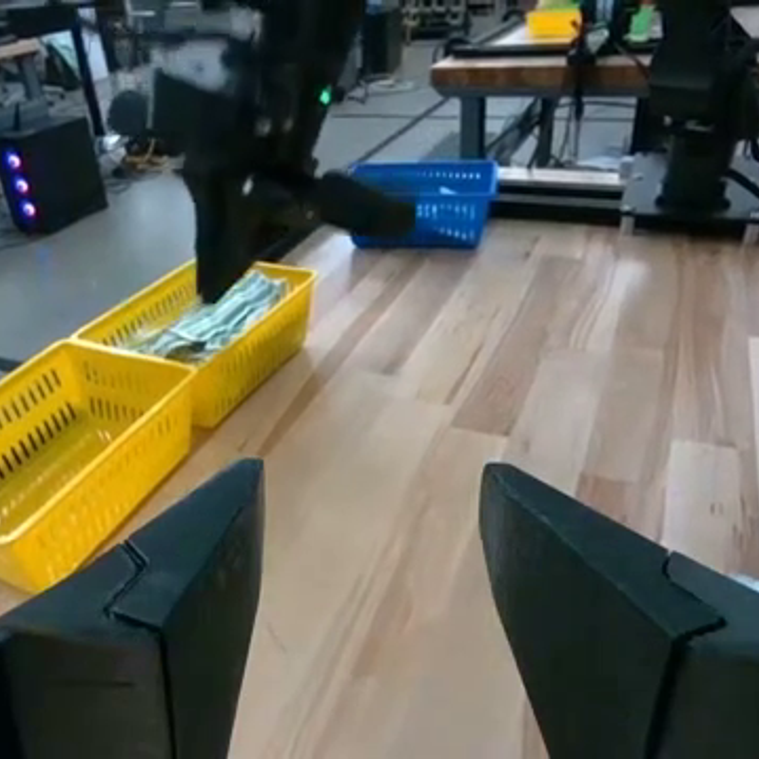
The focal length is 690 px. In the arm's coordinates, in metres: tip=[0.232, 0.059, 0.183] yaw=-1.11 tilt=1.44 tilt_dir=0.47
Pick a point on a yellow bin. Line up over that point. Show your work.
Yellow bin: pixel (15, 485)
Where the gripper would land: below the image
Error right in the image ≈ -0.206 m
Error up in the image ≈ 0.252 m
Image right, in the arm's axes = (cos(yaw), sin(yaw)) = (cos(-1.11), sin(-1.11)) = (0.445, -0.896)
Image up, in the arm's axes = (-sin(yaw), cos(yaw)) = (0.896, 0.445)
Move = error right · image right + error up · image up = -0.206 · (0.445, -0.896) + 0.252 · (0.896, 0.445) = (0.134, 0.297) m
Target = tip + move = (0.232, 0.059) + (0.134, 0.297) = (0.366, 0.356) m
Length of the move = √(0.134² + 0.297²) = 0.326 m
Lined up before the move (within 0.02 m)? 0.326 ≥ 0.02, so no
